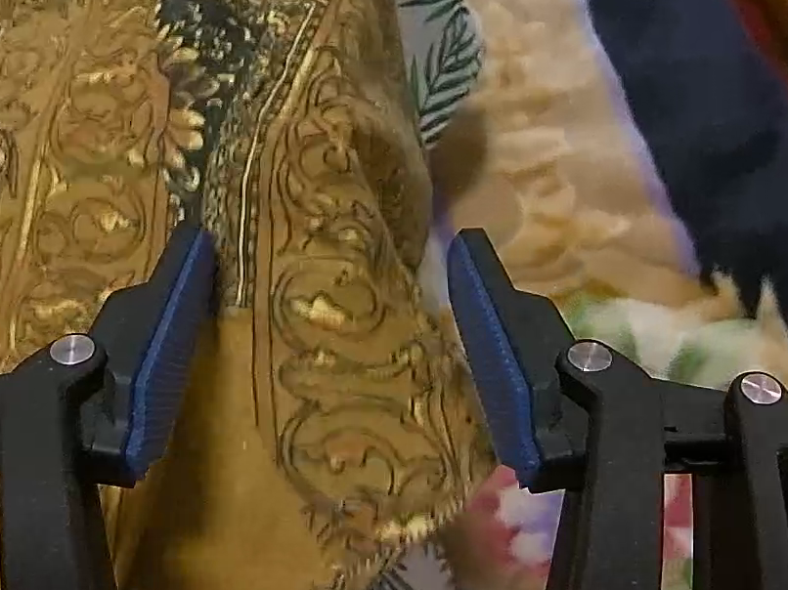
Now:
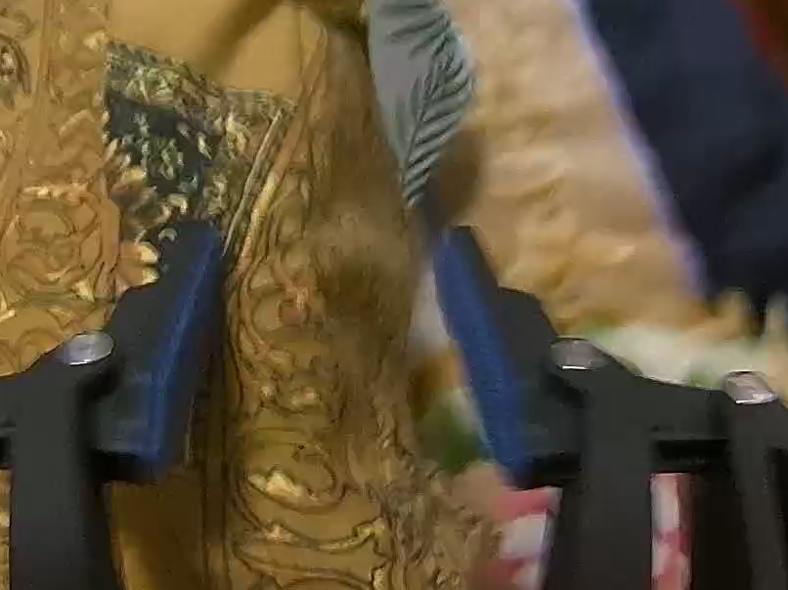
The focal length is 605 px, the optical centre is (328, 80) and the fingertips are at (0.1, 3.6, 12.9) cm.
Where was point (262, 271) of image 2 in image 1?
[305, 122]
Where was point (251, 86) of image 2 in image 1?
out of view
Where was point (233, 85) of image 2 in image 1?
out of view
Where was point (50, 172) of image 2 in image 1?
[102, 60]
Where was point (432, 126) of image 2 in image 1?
[443, 94]
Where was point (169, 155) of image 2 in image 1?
[220, 42]
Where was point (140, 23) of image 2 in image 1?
out of view
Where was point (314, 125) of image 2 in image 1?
[344, 18]
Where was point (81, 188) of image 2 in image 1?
[132, 68]
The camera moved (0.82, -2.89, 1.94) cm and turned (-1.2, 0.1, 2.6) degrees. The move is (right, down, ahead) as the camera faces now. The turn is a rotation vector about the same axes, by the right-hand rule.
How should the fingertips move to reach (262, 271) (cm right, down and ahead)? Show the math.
Match in image 1: (305, 122)
Lens distortion: small
Without the rotation = (305, 122) rotated by (1.2, -0.1, -2.6) degrees = (306, 110)
Parallax in y = 110 - 271 = -161 px
Pixels from centre = 110 - 80 = 30 px
Depth = (focal length * move down - pixels from centre * move ahead) / parallax = (605 * (-2.89) - 30 * 1.94) / (-161) = (-1748.45 - 58.2) / (-161) = -1806.65 / (-161) = 11.2 cm
Right of the camera ≈ -1.3 cm
Down from the camera ≈ 3.7 cm
Offset = (right, down, depth) - fingertips = (-1.3, 3.7, 11.2) - (0.1, 3.6, 12.9) = (-1.4, 0.1, -1.7) cm
Between the fingers? yes
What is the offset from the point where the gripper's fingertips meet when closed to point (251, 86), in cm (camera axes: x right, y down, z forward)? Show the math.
Match in image 1: out of view, so can't triangulate
Depth ≈ 15.0 cm
Right of the camera = (x - centre x) * depth / focal length = (251 - 328) * 15.0 / 605 = -1.9 cm
Down from the camera = (y - centre y) * depth / focal length = (86 - 80) * 15.0 / 605 = 0.1 cm
Offset = (right, down, depth) - fingertips = (-1.9, 0.1, 15.0) - (0.1, 3.6, 12.9) = (-2.0, -3.5, 2.1) cm
Between the fingers? no
